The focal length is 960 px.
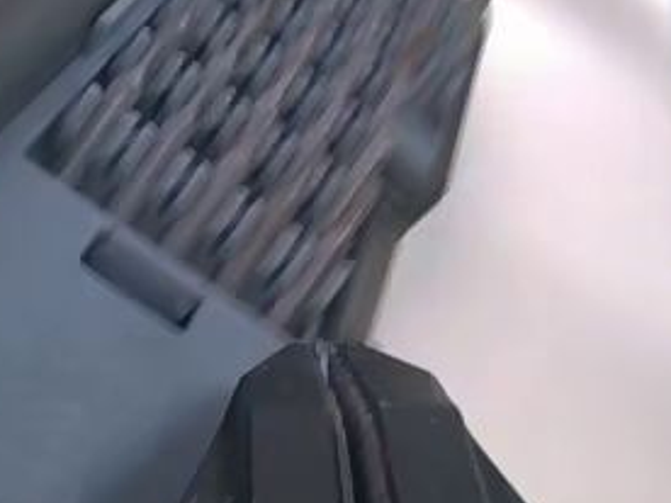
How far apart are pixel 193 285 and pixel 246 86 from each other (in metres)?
0.045

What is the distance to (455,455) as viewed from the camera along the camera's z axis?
7.2 centimetres

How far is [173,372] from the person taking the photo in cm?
10.5

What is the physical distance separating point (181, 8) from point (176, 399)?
0.074 m

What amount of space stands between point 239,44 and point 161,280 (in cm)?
5.6

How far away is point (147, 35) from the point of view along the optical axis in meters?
0.144

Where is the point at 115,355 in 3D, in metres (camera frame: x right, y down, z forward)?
(-0.024, 0.011, 0.102)

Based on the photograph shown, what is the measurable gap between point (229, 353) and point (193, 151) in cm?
3.4

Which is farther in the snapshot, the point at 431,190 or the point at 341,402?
the point at 431,190

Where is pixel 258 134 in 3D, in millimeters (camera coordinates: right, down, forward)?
(-12, -17, 143)

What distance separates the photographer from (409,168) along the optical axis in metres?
0.159

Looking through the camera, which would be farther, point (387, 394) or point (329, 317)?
point (329, 317)

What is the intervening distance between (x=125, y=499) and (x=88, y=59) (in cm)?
6.8

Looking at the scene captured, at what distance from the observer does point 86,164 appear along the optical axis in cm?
12.0

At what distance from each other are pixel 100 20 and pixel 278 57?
0.032 meters

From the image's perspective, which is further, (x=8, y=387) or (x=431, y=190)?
(x=431, y=190)

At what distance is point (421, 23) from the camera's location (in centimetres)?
19.5

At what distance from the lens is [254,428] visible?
0.074 metres

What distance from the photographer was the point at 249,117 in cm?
14.4

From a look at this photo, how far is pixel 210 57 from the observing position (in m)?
0.149

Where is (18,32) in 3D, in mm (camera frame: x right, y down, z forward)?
(-40, -28, 120)
